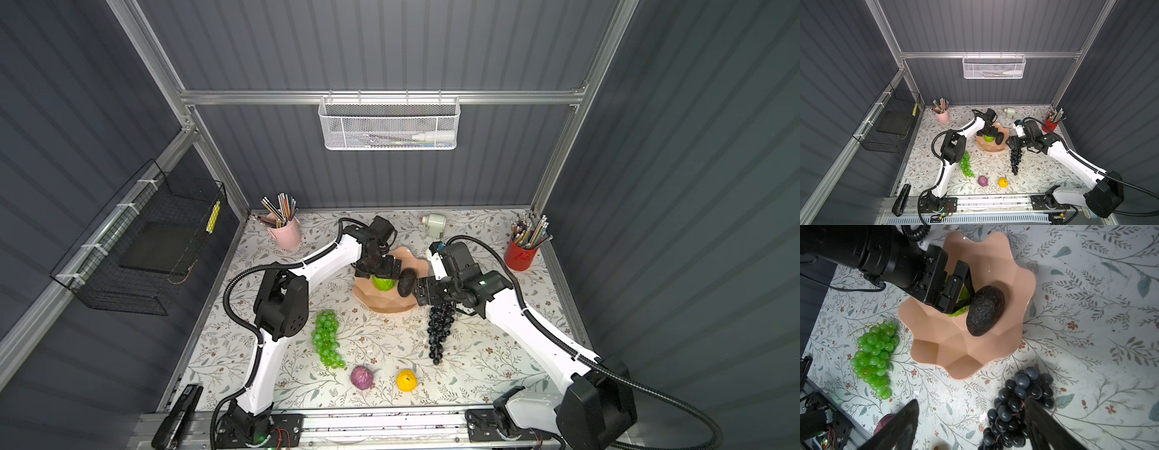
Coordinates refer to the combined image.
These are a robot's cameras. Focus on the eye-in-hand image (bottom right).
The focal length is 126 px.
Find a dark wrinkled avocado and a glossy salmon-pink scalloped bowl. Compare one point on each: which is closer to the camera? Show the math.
Dark wrinkled avocado: pixel (985, 310), depth ≈ 21.2 cm
Glossy salmon-pink scalloped bowl: pixel (955, 352), depth ≈ 25.4 cm
Comparison: 21.2 < 25.4
Answer: dark wrinkled avocado
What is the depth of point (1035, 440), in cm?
8.2
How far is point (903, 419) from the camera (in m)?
0.076
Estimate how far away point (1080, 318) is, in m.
0.217
